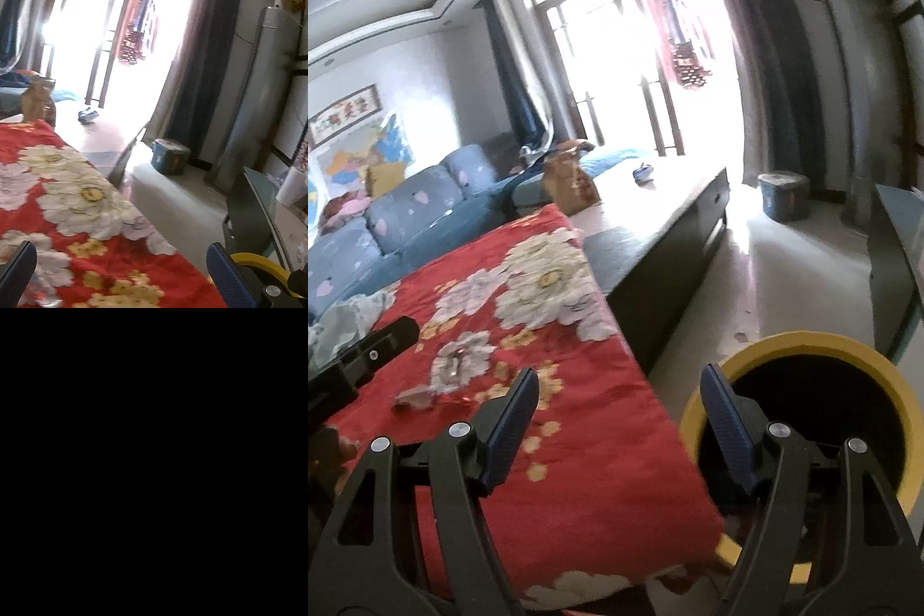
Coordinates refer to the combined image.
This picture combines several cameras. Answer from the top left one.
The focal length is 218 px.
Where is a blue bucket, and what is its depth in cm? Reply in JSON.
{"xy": [169, 156], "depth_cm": 178.9}
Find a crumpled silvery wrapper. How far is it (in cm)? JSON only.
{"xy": [45, 293], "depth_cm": 18.7}
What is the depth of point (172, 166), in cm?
182.4
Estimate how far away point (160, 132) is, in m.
2.02
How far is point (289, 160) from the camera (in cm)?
126.2
